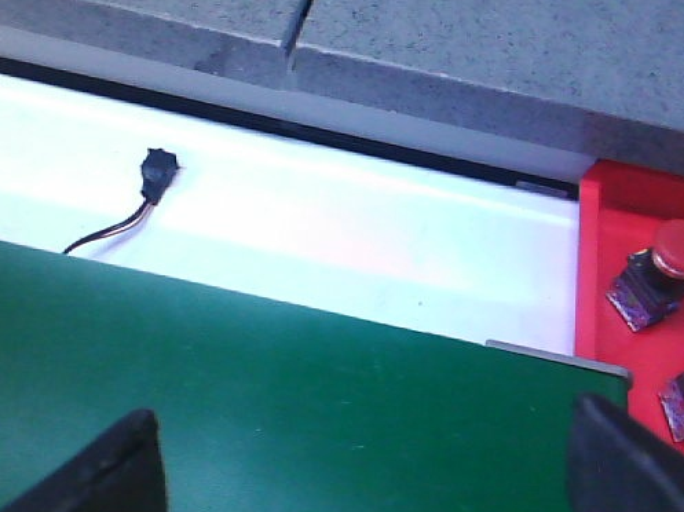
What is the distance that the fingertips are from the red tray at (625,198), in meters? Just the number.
0.422
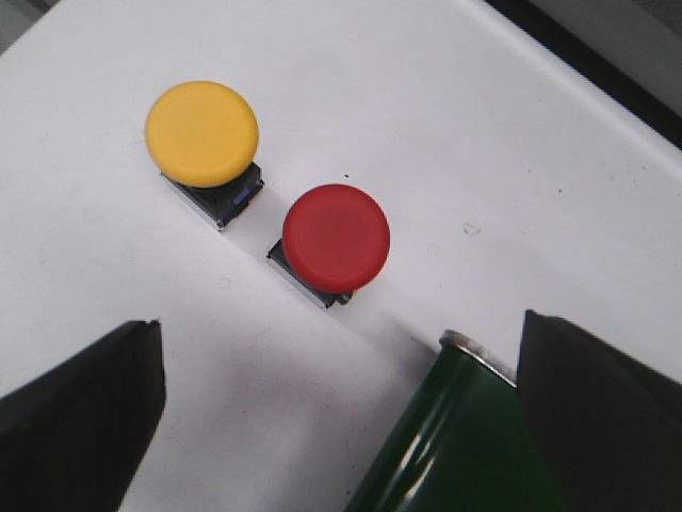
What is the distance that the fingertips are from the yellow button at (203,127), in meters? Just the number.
0.108
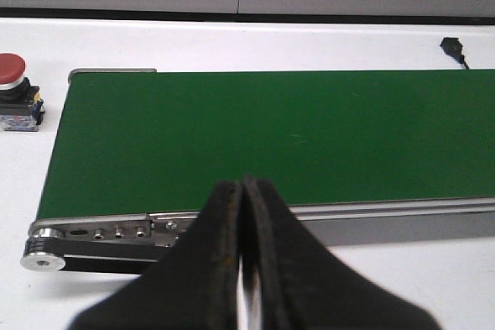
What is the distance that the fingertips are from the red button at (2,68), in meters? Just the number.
0.343
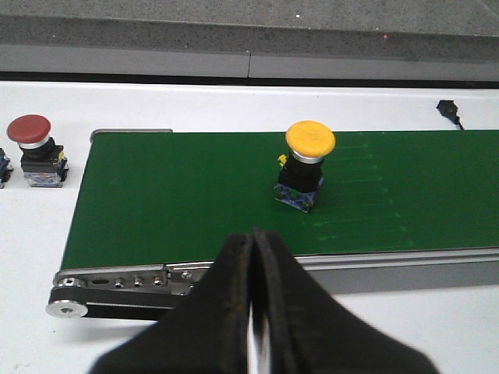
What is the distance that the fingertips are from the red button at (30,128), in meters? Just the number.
0.340
